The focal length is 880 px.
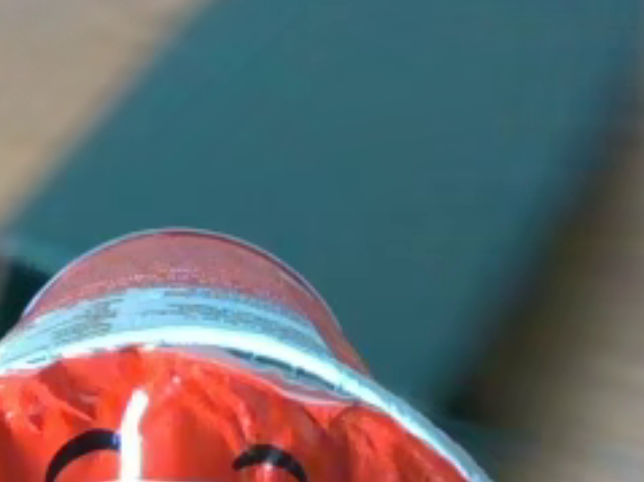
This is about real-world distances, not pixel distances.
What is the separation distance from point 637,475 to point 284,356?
0.841 feet

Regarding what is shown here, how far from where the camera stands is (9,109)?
0.490 metres

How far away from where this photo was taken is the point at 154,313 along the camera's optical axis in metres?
0.079

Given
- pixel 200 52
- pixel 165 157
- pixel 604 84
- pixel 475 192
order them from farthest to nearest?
pixel 200 52
pixel 165 157
pixel 604 84
pixel 475 192

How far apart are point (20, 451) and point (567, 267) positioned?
28.2 centimetres

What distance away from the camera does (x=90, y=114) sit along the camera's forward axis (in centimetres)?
45.7

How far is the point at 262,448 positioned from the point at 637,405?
26.2 centimetres

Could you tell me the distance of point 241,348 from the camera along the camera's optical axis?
2.87 inches

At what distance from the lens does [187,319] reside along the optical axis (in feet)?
0.255

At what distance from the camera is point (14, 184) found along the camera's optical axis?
0.474 m

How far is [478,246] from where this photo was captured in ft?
0.922

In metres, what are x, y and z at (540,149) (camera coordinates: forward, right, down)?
(0.302, 0.067, -0.029)

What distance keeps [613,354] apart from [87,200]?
0.203 metres

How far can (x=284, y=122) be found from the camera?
34.8 cm

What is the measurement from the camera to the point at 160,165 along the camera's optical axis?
354 millimetres

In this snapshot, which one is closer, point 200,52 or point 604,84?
point 604,84

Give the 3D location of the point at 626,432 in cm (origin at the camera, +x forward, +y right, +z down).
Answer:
(30.5, 9.7, 6.3)

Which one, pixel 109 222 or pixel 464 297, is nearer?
pixel 464 297

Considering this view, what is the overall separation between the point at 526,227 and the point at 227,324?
0.708ft

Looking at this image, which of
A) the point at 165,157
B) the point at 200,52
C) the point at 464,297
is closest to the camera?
the point at 464,297

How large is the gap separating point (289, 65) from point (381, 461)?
313 millimetres

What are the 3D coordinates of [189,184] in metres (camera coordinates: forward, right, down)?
(0.341, -0.052, -0.022)
